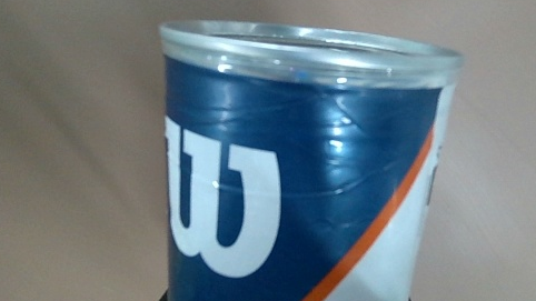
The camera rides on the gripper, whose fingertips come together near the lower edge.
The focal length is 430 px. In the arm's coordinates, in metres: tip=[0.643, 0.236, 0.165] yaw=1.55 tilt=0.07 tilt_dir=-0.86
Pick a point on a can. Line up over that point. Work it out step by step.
Can: pixel (306, 130)
Where the gripper would land: (310, 183)
Error right in the image: about 0.013 m
Error up in the image: about 0.072 m
Image right, in the arm's axes = (cos(yaw), sin(yaw)) = (cos(1.55), sin(1.55)) = (0.021, 1.000)
Image up, in the arm's axes = (-sin(yaw), cos(yaw)) = (-1.000, 0.021)
Move = error right * image right + error up * image up = 0.013 * (0.021, 1.000) + 0.072 * (-1.000, 0.021) = (-0.072, 0.015) m
Target = tip + move = (0.643, 0.236) + (-0.072, 0.015) = (0.571, 0.251) m
Distance to move = sqrt((-0.072)^2 + 0.015^2) = 0.074 m
Already lined up (within 0.02 m)? 0.074 >= 0.02, so no
